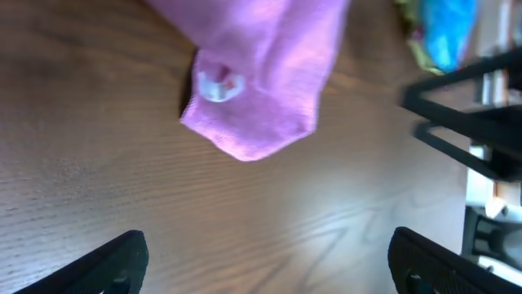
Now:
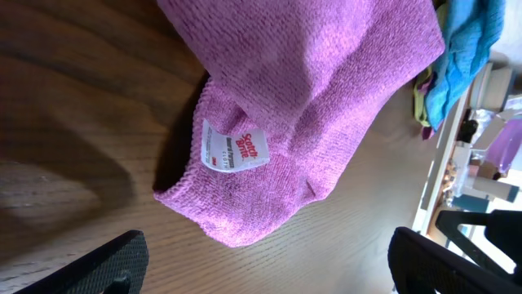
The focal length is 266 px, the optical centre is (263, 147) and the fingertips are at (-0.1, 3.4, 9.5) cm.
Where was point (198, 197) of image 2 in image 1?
[204, 114]
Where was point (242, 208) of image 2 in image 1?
[238, 127]
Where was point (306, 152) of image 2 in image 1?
[271, 84]
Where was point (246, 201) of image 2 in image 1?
[240, 123]
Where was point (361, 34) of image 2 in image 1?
out of view
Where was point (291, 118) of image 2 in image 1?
[253, 62]
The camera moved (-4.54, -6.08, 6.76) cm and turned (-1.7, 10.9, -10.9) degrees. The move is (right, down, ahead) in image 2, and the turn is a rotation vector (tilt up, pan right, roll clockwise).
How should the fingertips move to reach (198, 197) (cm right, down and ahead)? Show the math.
Same point in image 1: (204, 114)
Lens distortion: small
Without the rotation = (204, 114) rotated by (1.7, -10.9, 10.9) degrees = (157, 87)
Parallax in y = 87 − 197 = -110 px
Pixels from centre = 87 − 147 = -60 px
Depth = (focal length × move down − pixels from centre × move ahead) / parallax = (266 × (-6.08) − (-60) × 6.76) / (-110) = (-1617.28 − (-405.6)) / (-110) = -1211.68 / (-110) = 11.0 cm
Right of the camera = (x − centre x) × depth / focal length = (198 − 263) × 11.0 / 266 = -2.7 cm
Down from the camera = (y − centre y) × depth / focal length = (197 − 147) × 11.0 / 266 = 2.1 cm
From the fingertips = (right, down, depth) − fingertips = (-2.7, 2.1, 11.0) − (-0.1, 3.4, 9.5) = (-2.6, -1.3, 1.5) cm
Would closing now pinch that exact spot? no
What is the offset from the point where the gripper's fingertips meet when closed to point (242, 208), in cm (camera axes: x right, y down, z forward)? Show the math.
Same point in image 1: (238, 127)
Lens distortion: small
Without the rotation = (238, 127) rotated by (1.7, -10.9, 10.9) degrees = (191, 109)
Parallax in y = 109 − 208 = -99 px
Pixels from centre = 109 − 147 = -38 px
Depth = (focal length × move down − pixels from centre × move ahead) / parallax = (266 × (-6.08) − (-38) × 6.76) / (-99) = (-1617.28 − (-256.88)) / (-99) = -1360.4 / (-99) = 13.7 cm
Right of the camera = (x − centre x) × depth / focal length = (242 − 263) × 13.7 / 266 = -1.1 cm
Down from the camera = (y − centre y) × depth / focal length = (208 − 147) × 13.7 / 266 = 3.1 cm
From the fingertips = (right, down, depth) − fingertips = (-1.1, 3.1, 13.7) − (-0.1, 3.4, 9.5) = (-1.0, -0.3, 4.2) cm
Would closing now pinch that exact spot? no
